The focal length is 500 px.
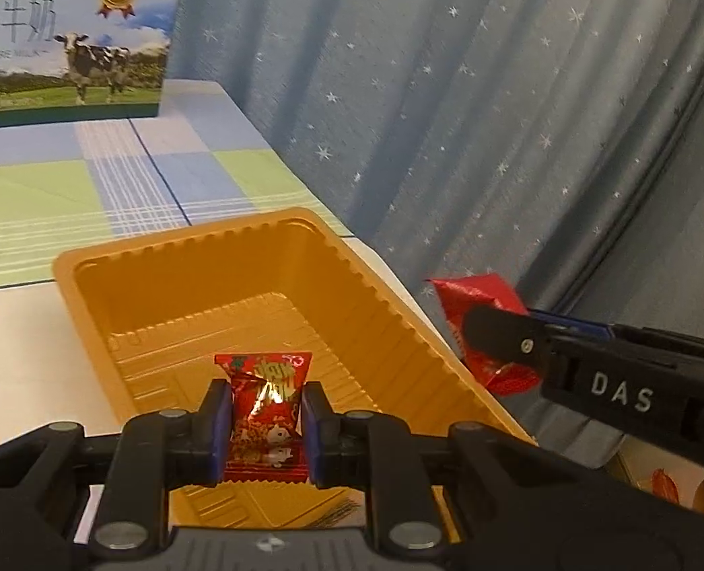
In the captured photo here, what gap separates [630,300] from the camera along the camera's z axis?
103.2 cm

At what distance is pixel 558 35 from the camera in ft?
2.849

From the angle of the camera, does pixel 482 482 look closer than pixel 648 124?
Yes

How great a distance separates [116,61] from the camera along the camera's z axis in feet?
1.615

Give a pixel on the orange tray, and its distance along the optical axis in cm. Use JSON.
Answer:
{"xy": [215, 255], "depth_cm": 35.9}

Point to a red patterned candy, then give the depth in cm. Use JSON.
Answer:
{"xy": [266, 413], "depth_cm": 14.3}

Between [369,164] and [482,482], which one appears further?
[369,164]

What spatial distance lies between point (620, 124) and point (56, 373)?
1121mm

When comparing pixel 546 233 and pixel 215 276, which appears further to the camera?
pixel 546 233

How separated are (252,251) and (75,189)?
0.658 ft

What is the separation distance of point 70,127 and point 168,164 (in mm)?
138

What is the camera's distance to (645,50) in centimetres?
82.1

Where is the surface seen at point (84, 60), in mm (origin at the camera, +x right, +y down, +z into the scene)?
(-293, -257, 467)

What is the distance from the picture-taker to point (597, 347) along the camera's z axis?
13.6 cm

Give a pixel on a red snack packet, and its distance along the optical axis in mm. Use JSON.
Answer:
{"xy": [474, 305], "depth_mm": 211}

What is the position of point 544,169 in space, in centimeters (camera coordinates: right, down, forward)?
(43.0, -24.8, 103.1)

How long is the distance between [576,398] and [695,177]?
1093mm

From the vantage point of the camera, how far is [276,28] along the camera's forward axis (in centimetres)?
72.6

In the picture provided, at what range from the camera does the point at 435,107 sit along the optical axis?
983 mm

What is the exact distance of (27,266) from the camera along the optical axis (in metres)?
0.336
